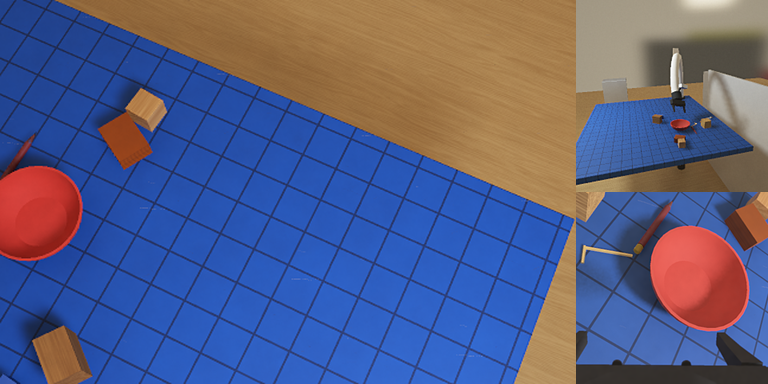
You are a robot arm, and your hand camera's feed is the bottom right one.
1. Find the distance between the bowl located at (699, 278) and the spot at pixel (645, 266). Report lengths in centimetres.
They're about 7.0 cm apart.
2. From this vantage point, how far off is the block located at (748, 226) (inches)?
Looks like 12.1 in.
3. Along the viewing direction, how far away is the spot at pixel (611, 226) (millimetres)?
Roughly 248 mm from the viewpoint.
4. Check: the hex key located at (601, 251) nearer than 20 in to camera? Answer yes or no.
yes
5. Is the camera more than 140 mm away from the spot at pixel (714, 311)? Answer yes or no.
yes
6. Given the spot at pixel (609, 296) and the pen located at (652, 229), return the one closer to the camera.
Pretty sure it's the spot at pixel (609, 296).
